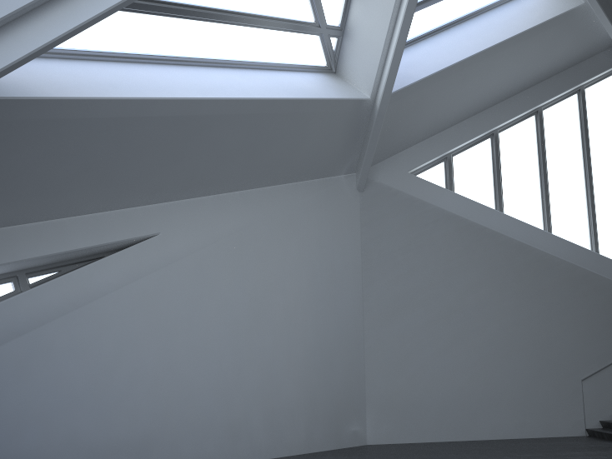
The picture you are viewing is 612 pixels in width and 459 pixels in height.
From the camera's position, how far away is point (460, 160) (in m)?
18.2

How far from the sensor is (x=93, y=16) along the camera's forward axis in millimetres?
8267

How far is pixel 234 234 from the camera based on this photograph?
1302cm

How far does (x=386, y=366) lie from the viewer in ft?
52.6

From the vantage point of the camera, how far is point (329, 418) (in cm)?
1460

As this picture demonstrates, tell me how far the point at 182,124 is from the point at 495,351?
9.32m

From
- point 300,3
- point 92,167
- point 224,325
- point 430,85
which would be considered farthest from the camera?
point 430,85

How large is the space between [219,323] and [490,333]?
717 centimetres

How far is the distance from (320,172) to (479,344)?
5.39 metres

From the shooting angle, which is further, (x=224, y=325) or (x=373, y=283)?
(x=373, y=283)

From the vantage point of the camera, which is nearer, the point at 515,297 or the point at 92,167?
the point at 92,167

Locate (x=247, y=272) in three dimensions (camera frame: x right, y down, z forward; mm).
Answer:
(-1041, 771, 13155)

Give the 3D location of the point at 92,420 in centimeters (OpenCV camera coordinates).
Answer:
(-289, 259, 1007)

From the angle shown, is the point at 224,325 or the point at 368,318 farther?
the point at 368,318

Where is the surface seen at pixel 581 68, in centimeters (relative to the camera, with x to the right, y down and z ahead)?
(702, -410, 1873)

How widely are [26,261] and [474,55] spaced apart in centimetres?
1045

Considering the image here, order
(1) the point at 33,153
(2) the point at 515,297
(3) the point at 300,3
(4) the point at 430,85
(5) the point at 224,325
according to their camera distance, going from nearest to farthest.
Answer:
(1) the point at 33,153 → (5) the point at 224,325 → (3) the point at 300,3 → (4) the point at 430,85 → (2) the point at 515,297

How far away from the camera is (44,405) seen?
9.52 metres

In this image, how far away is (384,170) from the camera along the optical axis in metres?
17.0

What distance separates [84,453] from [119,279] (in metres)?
2.46

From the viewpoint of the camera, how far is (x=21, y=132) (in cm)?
904

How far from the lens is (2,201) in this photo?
374 inches

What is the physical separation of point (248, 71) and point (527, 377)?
30.7ft
